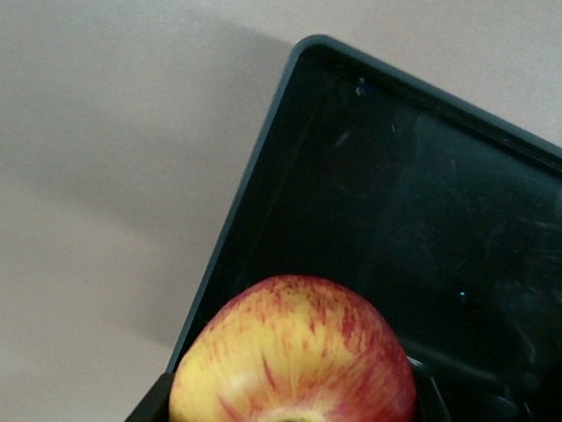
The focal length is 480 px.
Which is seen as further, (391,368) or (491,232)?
(491,232)

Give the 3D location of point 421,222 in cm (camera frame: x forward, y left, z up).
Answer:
(32.5, -9.7, -0.8)

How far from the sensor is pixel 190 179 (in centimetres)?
35.1

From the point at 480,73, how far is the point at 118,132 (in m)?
0.25

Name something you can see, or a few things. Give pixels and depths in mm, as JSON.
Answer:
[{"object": "box", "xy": [447, 224], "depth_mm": 321}, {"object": "apple", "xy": [292, 399], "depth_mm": 117}]

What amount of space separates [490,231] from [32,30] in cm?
33.9

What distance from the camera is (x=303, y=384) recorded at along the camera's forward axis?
0.12 metres

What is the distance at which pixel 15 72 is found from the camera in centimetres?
35.4

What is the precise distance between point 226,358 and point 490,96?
0.25m

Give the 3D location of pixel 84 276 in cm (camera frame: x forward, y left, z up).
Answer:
(39.1, 15.3, -5.2)

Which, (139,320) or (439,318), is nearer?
(439,318)

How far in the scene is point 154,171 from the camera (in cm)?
35.5

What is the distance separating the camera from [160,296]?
0.38 meters

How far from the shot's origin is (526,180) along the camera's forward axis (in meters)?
0.30

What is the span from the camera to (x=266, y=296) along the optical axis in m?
0.14

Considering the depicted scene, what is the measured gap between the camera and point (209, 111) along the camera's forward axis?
334 millimetres

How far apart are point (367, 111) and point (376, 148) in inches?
0.98
